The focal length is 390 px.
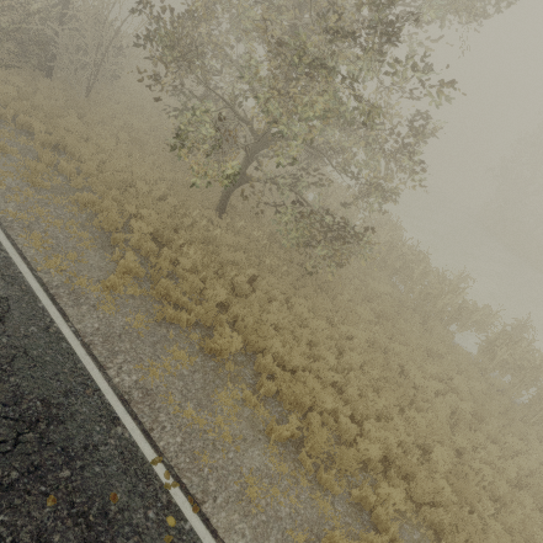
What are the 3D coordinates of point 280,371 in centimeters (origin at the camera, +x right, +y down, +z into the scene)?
(22, 240, 980)

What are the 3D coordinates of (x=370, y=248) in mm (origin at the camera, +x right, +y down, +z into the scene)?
(3357, -829, 13307)

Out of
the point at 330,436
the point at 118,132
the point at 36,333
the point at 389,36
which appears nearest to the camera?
the point at 389,36

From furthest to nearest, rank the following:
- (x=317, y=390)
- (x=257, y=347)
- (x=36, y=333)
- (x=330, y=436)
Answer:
1. (x=257, y=347)
2. (x=317, y=390)
3. (x=330, y=436)
4. (x=36, y=333)

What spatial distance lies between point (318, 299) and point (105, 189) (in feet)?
25.4

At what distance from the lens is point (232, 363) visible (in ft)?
30.9

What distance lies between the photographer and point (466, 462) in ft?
34.2

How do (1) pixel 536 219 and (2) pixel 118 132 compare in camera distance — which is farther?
(1) pixel 536 219

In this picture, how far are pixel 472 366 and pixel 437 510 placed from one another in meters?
6.43

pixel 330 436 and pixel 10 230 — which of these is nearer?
pixel 330 436

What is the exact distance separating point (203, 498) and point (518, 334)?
15004mm

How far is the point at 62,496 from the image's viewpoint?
5765mm

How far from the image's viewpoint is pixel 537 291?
28.5m

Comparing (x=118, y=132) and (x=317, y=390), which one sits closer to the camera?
(x=317, y=390)

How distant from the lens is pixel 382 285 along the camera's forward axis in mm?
15879

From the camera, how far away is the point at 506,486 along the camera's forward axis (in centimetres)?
993

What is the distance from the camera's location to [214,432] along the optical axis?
25.7 ft

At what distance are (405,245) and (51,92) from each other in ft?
56.7

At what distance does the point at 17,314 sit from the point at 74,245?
115 inches
